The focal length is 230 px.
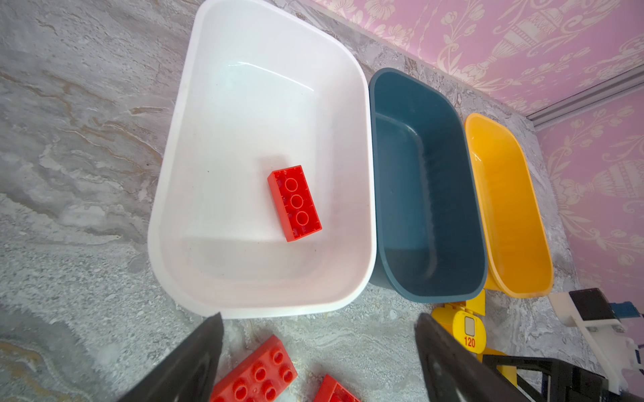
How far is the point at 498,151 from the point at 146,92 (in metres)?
0.510

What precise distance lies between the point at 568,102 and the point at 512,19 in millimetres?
369

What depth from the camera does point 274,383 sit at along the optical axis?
0.588ft

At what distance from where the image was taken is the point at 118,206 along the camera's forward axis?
0.575 feet

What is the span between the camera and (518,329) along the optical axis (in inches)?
14.52

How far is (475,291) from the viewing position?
0.241 meters

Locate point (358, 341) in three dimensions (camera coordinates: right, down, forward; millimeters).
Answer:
(42, 143, 239)

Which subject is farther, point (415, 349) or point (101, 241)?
point (415, 349)

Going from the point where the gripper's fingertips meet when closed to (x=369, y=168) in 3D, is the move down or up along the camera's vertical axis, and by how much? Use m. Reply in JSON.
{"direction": "up", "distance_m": 0.076}

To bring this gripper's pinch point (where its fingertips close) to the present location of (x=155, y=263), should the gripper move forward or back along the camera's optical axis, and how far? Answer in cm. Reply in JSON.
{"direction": "forward", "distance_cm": 3.1}

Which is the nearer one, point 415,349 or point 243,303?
point 243,303

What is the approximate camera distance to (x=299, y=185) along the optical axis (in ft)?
0.736

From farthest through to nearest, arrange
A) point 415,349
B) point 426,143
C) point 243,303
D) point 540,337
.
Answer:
point 540,337 → point 426,143 → point 415,349 → point 243,303

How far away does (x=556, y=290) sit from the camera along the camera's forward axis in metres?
0.457

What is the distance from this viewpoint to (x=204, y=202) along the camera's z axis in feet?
0.660

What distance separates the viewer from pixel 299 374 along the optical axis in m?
0.206

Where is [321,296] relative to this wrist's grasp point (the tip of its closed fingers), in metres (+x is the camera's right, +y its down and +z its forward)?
(0.002, 0.022, 0.084)

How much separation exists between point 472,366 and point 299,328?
178 mm

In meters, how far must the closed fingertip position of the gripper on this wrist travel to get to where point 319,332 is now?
0.149

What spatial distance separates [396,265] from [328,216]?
0.109m

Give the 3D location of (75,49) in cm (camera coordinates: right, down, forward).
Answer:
(-20.2, -11.5, 18.7)

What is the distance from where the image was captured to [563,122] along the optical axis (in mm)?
611

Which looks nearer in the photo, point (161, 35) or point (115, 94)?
point (115, 94)

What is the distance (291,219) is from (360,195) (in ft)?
0.228

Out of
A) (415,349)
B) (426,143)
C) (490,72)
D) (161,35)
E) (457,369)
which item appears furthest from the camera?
(490,72)

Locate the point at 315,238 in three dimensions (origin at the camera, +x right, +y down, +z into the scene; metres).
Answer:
(-0.005, 0.041, 0.240)

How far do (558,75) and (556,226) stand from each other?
325 millimetres
